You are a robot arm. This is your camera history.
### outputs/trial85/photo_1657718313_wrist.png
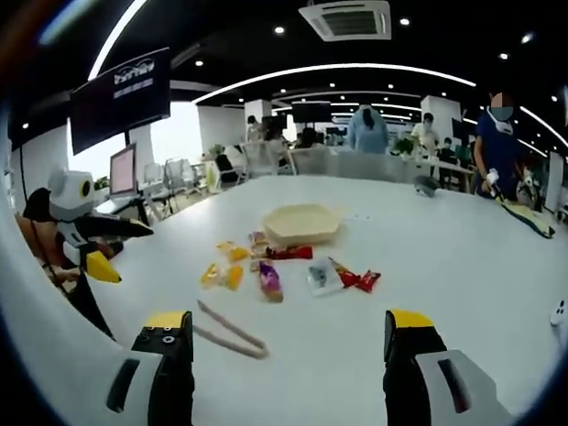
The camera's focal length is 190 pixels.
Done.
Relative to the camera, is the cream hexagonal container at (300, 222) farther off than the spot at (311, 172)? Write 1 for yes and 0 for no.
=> 0
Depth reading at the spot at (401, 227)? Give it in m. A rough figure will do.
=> 0.5 m from the camera.
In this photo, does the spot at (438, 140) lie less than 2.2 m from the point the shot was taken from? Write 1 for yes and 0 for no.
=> 0
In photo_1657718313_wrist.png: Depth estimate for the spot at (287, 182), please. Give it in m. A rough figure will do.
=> Around 1.1 m.
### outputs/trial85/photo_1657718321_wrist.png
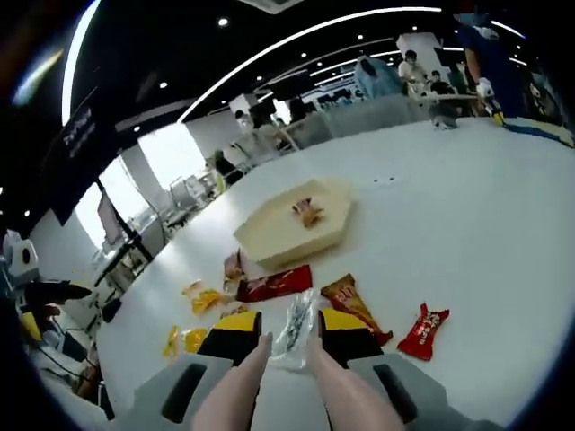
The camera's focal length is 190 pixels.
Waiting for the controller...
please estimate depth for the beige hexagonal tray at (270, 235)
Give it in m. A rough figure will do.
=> I'd say 0.3 m.
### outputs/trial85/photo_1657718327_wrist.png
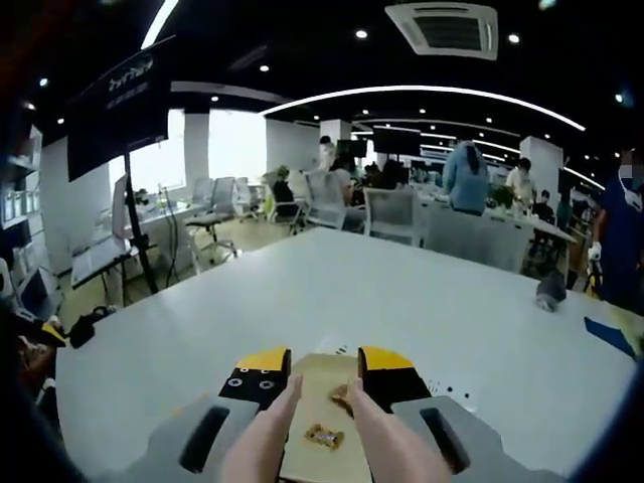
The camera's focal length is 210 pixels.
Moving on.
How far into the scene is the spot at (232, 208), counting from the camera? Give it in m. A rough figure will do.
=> 2.5 m.
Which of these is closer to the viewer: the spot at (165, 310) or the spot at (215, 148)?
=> I'd say the spot at (165, 310).
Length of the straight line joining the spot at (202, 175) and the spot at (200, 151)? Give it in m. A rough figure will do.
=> Approximately 0.6 m.
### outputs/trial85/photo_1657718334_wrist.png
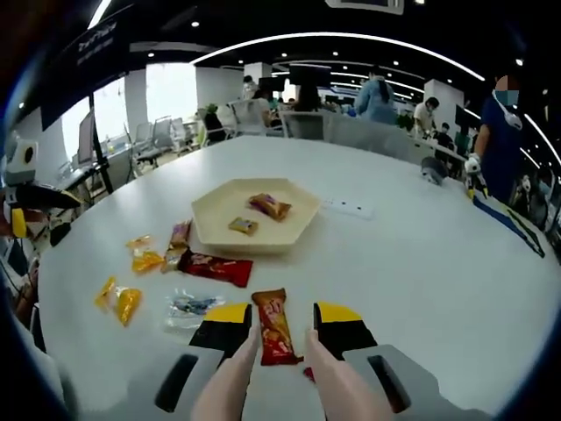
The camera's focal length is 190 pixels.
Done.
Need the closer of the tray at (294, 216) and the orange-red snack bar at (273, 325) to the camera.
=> Should be the orange-red snack bar.
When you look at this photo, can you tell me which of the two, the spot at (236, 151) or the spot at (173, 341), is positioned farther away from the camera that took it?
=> The spot at (236, 151) is the farther one.
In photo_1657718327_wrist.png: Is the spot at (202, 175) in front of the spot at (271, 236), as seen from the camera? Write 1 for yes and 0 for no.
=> 0
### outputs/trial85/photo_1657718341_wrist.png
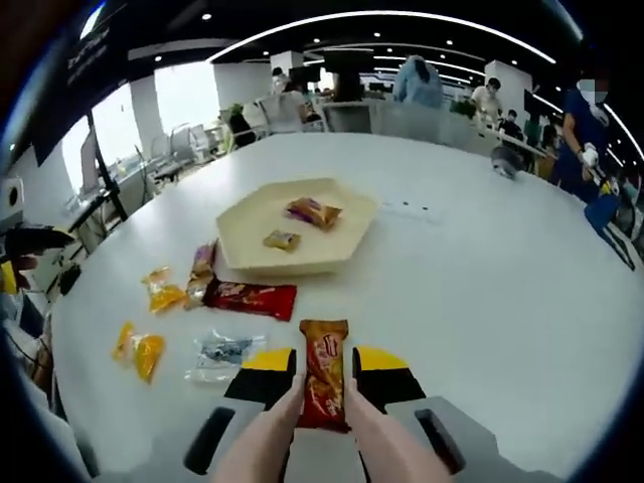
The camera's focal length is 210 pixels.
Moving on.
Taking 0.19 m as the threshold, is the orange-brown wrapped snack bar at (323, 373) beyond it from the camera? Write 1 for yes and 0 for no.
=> 0
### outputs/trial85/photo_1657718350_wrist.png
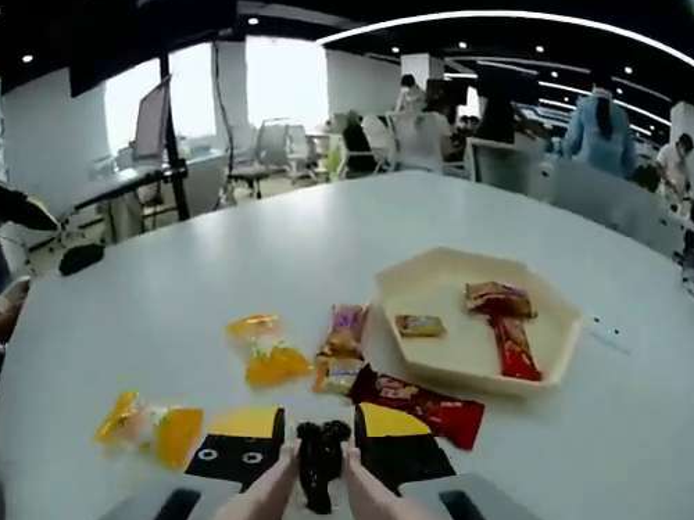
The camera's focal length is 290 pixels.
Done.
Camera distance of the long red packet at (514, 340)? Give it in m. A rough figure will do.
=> It's 0.2 m away.
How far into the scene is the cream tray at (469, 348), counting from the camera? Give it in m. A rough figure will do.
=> Around 0.2 m.
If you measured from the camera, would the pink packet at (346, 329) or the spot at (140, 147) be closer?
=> It's the pink packet at (346, 329).
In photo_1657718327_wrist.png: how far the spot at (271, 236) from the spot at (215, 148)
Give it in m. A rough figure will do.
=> It's about 2.8 m.
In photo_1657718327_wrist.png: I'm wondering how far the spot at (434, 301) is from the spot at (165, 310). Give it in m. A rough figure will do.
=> Roughly 0.7 m.
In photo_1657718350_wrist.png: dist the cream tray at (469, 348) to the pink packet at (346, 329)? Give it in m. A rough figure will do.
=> I get 0.1 m.
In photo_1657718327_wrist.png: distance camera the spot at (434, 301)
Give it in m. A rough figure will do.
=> The depth is 0.5 m.
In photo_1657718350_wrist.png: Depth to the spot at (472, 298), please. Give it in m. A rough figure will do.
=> Maybe 0.3 m.
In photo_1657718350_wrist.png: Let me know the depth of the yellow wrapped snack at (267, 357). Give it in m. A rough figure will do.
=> Its depth is about 0.2 m.
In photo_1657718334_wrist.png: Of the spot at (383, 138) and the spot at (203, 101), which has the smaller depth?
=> The spot at (383, 138), it seems.
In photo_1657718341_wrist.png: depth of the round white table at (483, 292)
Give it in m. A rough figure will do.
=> Approximately 0.2 m.
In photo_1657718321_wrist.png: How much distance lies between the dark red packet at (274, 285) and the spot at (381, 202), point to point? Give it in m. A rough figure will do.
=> It's about 0.2 m.
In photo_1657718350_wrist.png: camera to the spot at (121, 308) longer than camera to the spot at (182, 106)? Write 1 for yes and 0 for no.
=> 0
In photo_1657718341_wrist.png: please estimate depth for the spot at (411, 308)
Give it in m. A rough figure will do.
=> 0.2 m from the camera.
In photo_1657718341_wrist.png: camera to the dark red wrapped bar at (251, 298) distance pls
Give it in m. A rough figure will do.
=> The camera is 0.2 m from the dark red wrapped bar at (251, 298).
